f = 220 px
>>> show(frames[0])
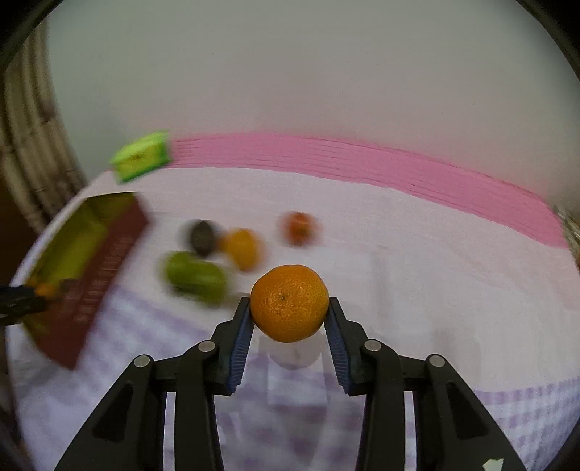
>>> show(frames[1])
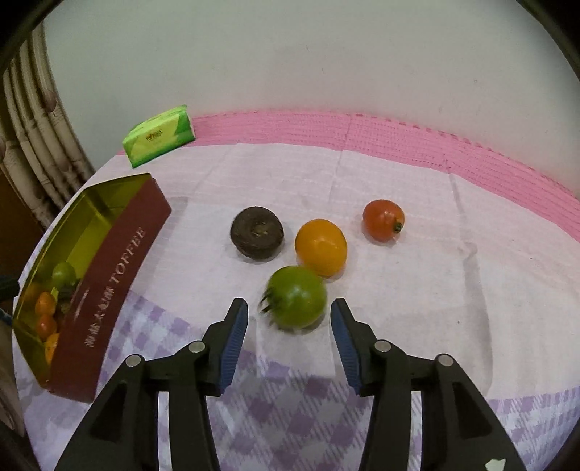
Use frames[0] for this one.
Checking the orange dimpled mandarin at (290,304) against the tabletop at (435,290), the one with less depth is the orange dimpled mandarin.
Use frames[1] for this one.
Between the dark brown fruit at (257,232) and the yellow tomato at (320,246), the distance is two inches.
